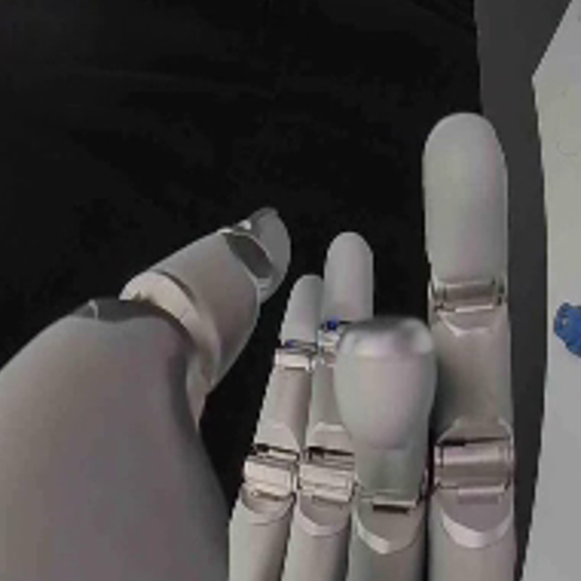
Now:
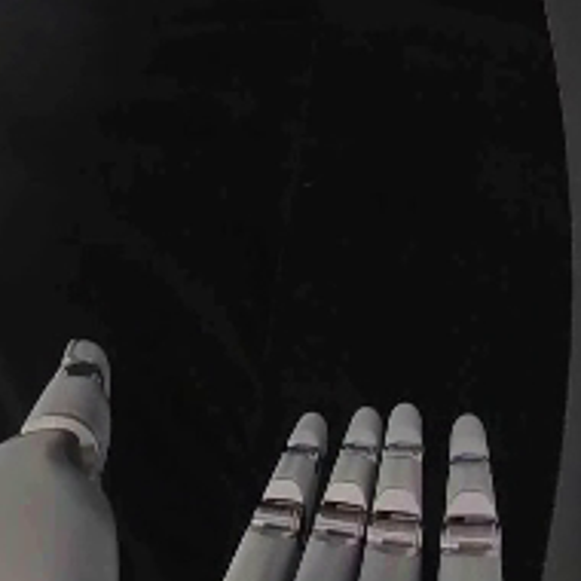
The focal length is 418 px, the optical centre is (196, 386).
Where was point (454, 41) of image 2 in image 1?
[398, 132]
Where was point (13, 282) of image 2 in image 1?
out of view
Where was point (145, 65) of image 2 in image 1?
[110, 90]
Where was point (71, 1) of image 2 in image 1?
[55, 14]
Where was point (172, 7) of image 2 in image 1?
[146, 44]
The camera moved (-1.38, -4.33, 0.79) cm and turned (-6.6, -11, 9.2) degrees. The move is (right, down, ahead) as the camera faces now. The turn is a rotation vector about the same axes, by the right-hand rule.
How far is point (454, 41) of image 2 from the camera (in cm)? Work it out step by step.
Match in image 1: (398, 132)
Lens distortion: too large to triangulate
Depth ~ 51.2 cm
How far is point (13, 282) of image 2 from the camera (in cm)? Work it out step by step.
Match in image 1: out of view, so can't triangulate
Depth ~ 76.2 cm
